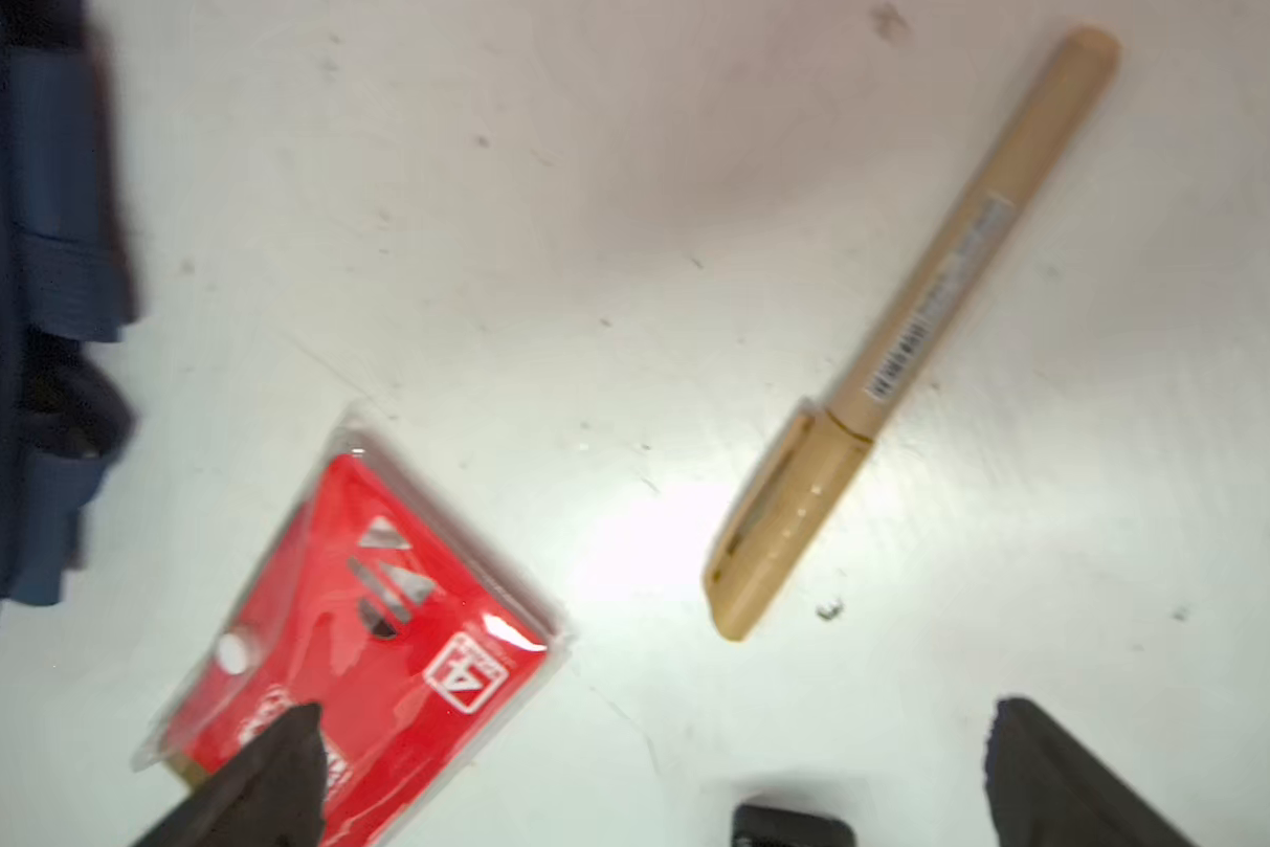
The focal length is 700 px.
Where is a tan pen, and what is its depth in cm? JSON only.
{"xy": [922, 320], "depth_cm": 14.9}
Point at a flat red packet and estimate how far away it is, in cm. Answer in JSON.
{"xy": [365, 648], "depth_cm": 20.2}
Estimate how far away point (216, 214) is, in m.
0.197
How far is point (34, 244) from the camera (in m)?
0.181
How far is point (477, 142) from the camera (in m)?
0.170
